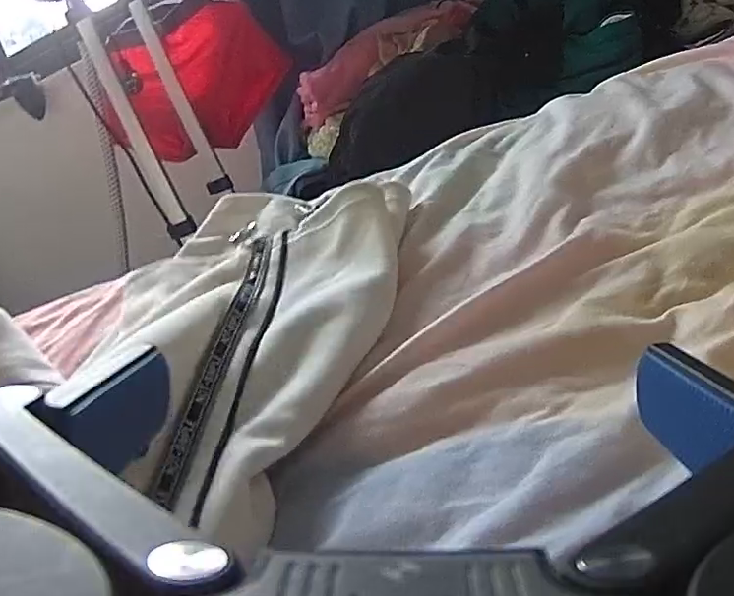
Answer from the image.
> Would you say the spot at pixel column 569, row 457 is behind the spot at pixel column 598, row 2, depth-wise, from the camera's view?
No
> what is distance of the spot at pixel column 552, row 170 to the camera
I need it in centimeters. No need to be exact. Don't use digits.
Fifty-five centimetres
> how far behind the spot at pixel column 19, row 470, depth-wise, is the spot at pixel column 664, row 198? I need it in centimeters. No need to be exact. Don't use digits.
Forty centimetres
> the depth at the spot at pixel column 677, row 319? I need it in centimeters. No need to be exact. Don't use digits.
Thirty-eight centimetres
